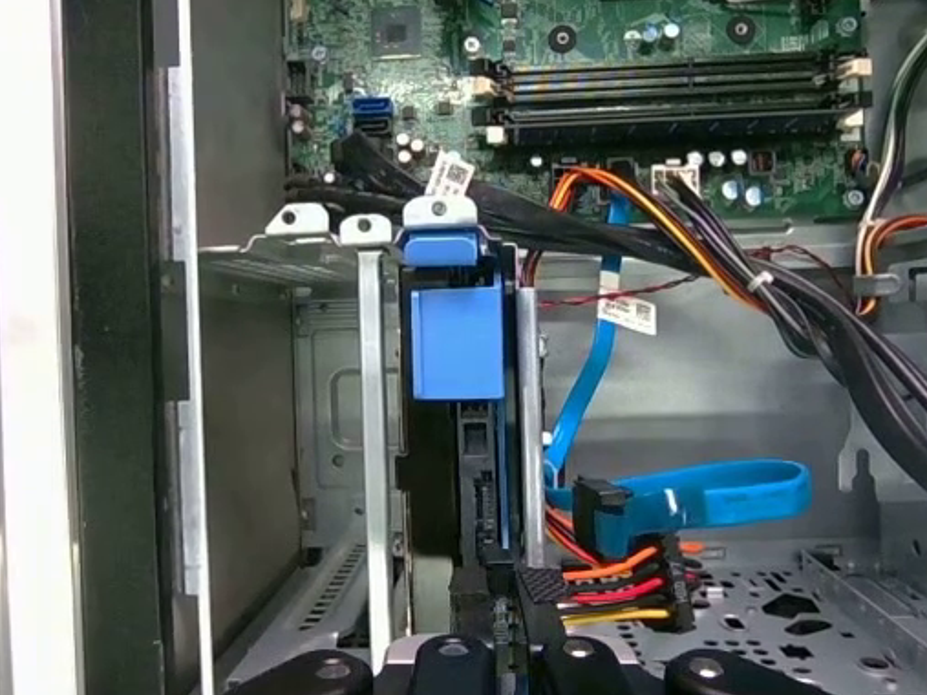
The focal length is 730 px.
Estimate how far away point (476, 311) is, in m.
0.171
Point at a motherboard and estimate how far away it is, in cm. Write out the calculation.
Position in the image: (531, 26)
Endpoints: (287, 47), (862, 47)
Apparent size = 862 − 287 = 575 px
Actual size ≈ 24.3 cm
Distance = focal length × actual size / apparent size = 730 × 24.3 / 575 = 30.9 cm
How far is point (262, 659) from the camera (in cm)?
20.1
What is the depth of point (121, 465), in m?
0.160
